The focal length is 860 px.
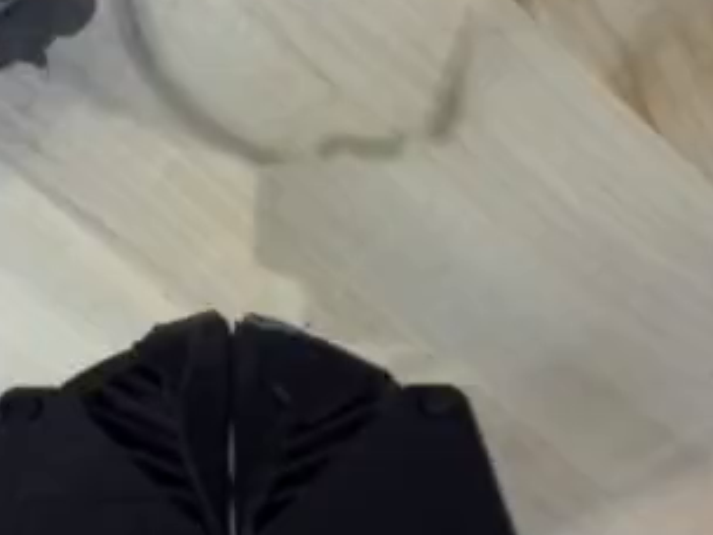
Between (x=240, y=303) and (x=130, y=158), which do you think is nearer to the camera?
(x=130, y=158)

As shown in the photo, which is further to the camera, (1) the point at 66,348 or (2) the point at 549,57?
(1) the point at 66,348

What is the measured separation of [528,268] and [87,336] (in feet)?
0.490

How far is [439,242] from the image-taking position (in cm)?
25.6

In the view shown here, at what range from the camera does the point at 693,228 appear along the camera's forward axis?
0.806 ft

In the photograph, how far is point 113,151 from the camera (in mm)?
252

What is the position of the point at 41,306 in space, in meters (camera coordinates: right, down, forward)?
(-0.110, 0.014, 0.288)

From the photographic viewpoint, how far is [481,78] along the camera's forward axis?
0.228m

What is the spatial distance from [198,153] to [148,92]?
0.023 meters

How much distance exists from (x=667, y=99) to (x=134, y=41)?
138 mm

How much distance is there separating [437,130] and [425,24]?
29 mm

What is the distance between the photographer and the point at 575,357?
27.3cm

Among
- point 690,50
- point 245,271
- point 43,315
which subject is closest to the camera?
point 690,50

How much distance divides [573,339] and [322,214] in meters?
0.084

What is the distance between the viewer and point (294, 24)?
22.5cm

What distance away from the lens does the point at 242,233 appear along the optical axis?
262 mm

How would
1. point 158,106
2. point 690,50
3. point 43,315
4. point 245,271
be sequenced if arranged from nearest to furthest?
point 690,50
point 158,106
point 245,271
point 43,315

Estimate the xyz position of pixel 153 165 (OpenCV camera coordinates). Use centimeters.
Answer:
(-6.1, -3.1, 25.3)

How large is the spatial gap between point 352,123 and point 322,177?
0.062 ft

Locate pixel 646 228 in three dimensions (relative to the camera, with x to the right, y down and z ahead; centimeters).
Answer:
(7.7, -1.0, 24.7)

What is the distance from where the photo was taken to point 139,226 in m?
0.266

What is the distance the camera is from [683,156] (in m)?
0.234

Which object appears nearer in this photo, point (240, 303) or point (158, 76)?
point (158, 76)
